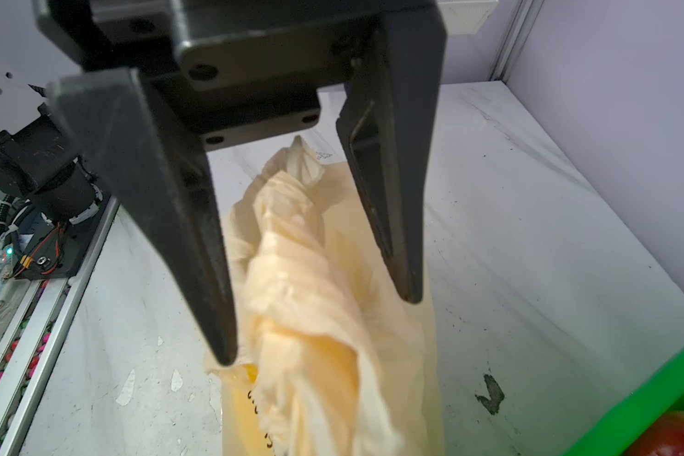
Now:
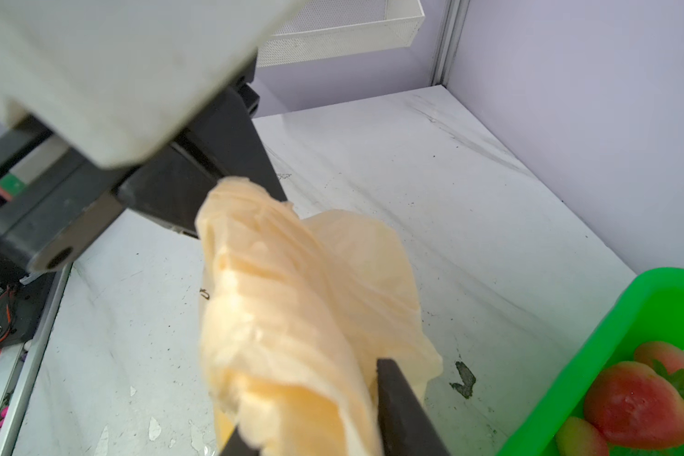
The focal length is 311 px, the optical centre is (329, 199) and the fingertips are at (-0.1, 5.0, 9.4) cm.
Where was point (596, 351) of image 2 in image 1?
[657, 395]
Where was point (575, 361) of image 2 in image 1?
[629, 402]
